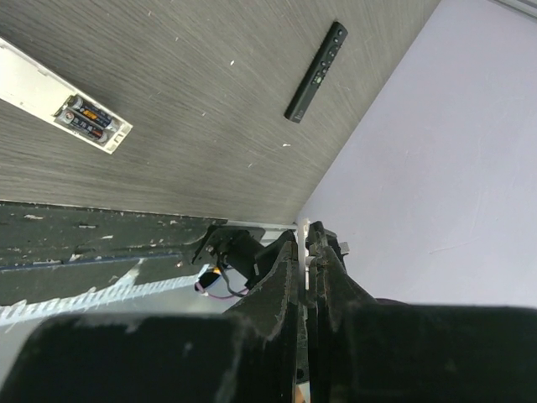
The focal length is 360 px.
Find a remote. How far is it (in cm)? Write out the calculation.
Pixel: (337, 34)
Edge pixels: (291, 120), (342, 25)
Size in pixels = √((342 − 291)² + (120 − 25)²) = 108 px
True size ≈ 15.1 cm
Distance = focal length × true size / size in pixels = 360 × 15.1 / 108 = 50.3 cm
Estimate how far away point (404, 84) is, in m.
0.88
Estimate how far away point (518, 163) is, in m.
0.81
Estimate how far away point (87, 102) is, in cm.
25.0
